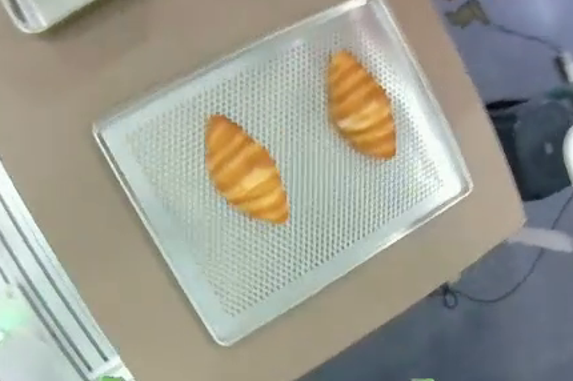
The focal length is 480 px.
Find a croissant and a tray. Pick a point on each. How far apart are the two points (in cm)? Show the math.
Croissant: at (244, 172), depth ~ 52.0 cm
Tray: at (244, 272), depth ~ 58.3 cm
Gap across the image ~ 11.1 cm
Depth gap = 58.3 - 52.0 = 6.3 cm
Distance = sqrt(gap across the image**2 + depth gap**2) = sqrt(11.1**2 + 6.3**2) = 12.8 cm
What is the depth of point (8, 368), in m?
0.541
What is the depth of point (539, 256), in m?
1.773
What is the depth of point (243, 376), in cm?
60.2
